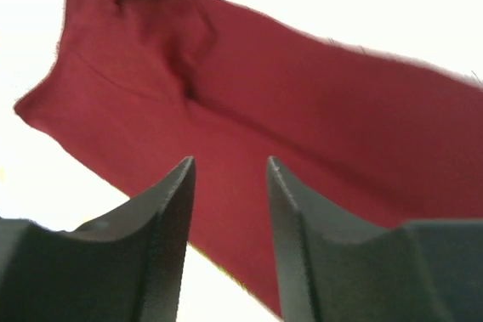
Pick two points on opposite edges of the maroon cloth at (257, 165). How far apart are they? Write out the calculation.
Real size ≈ 20.1 cm
Edges: (222, 266), (304, 35)
Size in the image = sqrt((304 - 222)^2 + (266 - 35)^2) = 245 px
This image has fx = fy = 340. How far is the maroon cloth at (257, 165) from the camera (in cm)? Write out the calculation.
Distance from the camera = focal length * real size / size in the image = 340 * 20.1 / 245 = 27.9 cm
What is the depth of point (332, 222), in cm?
7.8
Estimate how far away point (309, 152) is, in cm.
25.1
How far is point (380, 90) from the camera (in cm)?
22.8
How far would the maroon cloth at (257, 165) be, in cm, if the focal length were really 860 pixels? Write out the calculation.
Distance from the camera = focal length * real size / size in the image = 860 * 20.1 / 245 = 70.6 cm
